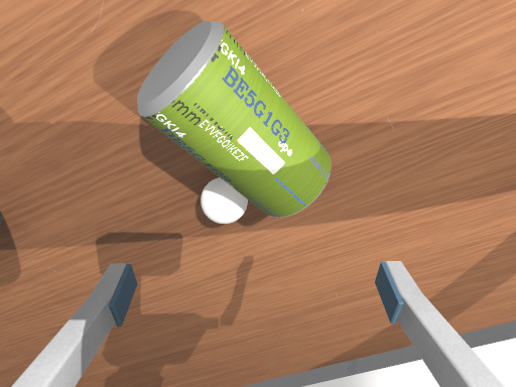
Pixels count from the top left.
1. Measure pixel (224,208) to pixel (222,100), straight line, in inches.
4.4
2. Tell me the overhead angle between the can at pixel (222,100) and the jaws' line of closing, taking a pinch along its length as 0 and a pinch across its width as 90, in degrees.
52
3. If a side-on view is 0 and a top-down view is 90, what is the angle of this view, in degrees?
44
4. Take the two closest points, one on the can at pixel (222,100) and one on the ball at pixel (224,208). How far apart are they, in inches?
0.4
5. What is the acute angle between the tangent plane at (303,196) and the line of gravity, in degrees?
73
